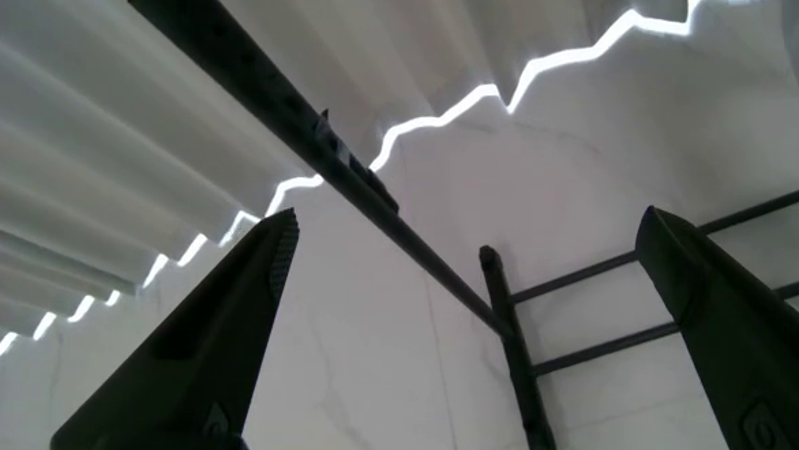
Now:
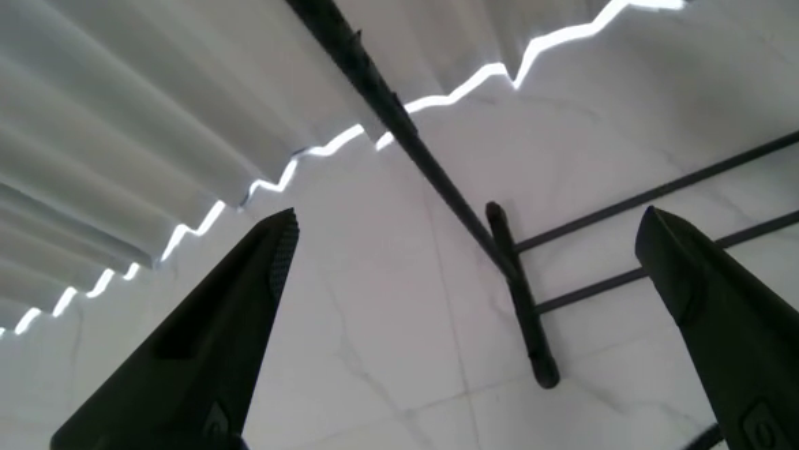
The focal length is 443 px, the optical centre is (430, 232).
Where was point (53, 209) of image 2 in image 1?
[26, 242]
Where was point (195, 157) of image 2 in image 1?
[174, 187]
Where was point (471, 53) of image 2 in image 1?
[463, 74]
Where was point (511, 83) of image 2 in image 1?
[505, 107]
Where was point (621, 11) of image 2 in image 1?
[624, 34]
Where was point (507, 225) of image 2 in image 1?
[503, 273]
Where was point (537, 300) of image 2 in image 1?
[534, 361]
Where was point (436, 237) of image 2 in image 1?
[427, 281]
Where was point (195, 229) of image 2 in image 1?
[177, 260]
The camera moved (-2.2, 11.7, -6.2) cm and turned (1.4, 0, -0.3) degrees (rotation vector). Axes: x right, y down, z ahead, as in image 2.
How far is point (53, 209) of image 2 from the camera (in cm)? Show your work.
In image 1: (26, 242)
Lens distortion: too large to triangulate
Depth by eye ~ 122.5 cm
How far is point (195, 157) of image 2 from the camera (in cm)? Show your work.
In image 1: (174, 187)
Lens distortion: small
Corrected for the turn = (174, 187) rotated by (-1.4, 0, 0.3) degrees = (175, 197)
Disparity in y = 197 - 157 = 40 px
Pixels from centre = 197 - 232 = -35 px
Depth = (focal length * move down - pixels from centre * move ahead) / disparity = (443 * 11.7 - (-35) * (-6.2)) / 40 = (5183.1 - 217) / 40 = 4966.1 / 40 = 124.2 cm
